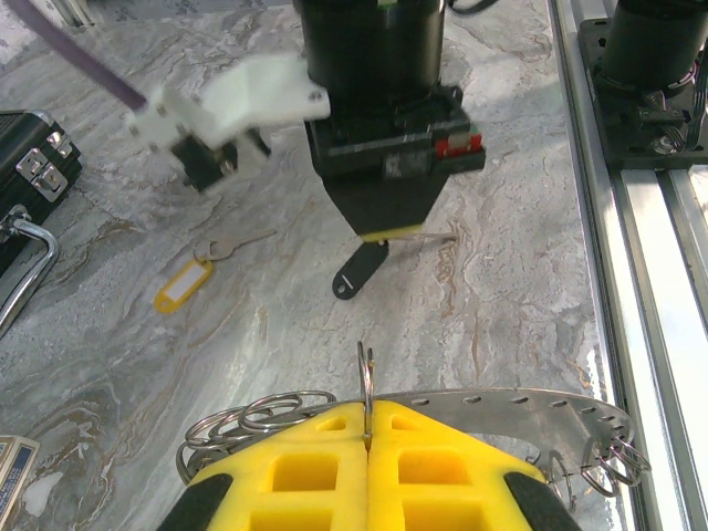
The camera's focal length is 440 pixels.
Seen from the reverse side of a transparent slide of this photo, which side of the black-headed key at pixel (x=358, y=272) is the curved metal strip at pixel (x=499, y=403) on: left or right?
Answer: left
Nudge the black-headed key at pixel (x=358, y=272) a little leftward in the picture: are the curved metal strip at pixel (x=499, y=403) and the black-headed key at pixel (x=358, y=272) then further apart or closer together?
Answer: further apart
